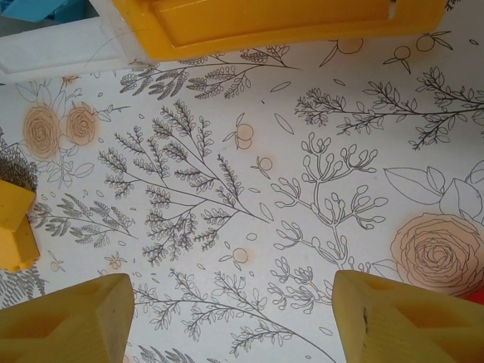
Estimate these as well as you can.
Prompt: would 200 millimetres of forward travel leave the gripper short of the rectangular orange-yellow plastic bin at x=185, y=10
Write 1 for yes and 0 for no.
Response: 0

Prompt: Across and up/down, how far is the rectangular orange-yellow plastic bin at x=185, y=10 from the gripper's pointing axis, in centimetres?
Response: Left 1.8 centimetres; up 7.3 centimetres.

